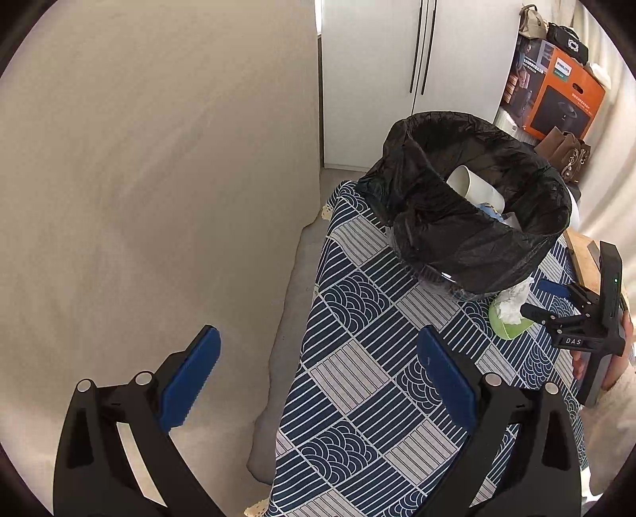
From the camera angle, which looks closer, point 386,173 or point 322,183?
point 386,173

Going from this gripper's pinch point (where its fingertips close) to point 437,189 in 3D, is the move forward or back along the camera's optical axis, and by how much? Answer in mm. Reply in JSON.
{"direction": "forward", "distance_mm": 64}

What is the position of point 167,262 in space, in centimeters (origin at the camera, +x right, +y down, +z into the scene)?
(-20.2, 0.5, 28.8)

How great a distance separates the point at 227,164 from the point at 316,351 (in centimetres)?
34.9

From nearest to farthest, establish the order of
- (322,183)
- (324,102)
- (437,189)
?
(437,189)
(324,102)
(322,183)

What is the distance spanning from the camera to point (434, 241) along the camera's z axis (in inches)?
8.32

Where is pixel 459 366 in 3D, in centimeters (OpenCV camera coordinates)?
(5.3, 4.0, 7.4)

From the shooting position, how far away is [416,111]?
3.541 ft

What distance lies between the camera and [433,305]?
31.7 cm

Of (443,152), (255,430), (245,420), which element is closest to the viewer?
(443,152)

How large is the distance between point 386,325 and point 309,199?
38.42 inches

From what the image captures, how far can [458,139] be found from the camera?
0.305 metres

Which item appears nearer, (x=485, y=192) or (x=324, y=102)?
(x=485, y=192)

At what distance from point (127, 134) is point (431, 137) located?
0.391 meters

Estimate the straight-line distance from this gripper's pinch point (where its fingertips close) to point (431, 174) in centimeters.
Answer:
16.3

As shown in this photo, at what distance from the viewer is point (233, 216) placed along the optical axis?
463 mm

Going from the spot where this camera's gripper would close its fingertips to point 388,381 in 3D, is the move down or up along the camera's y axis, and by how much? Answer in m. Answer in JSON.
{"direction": "down", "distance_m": 0.118}

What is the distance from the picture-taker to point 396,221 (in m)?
0.272

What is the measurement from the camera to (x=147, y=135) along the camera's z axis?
0.673 ft

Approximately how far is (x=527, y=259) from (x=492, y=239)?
0.052 metres

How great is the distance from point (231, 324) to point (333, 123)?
1223 millimetres

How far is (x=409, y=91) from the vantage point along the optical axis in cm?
98.7

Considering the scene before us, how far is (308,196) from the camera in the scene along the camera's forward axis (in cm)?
116.2

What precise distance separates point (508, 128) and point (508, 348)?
1.235 metres

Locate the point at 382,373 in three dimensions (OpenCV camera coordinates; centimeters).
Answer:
(8.1, 14.3, 27.6)

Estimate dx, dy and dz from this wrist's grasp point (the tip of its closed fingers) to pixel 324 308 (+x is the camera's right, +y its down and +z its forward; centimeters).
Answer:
(0.9, 3.0, 18.8)

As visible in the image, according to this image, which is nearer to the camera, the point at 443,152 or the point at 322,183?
the point at 443,152
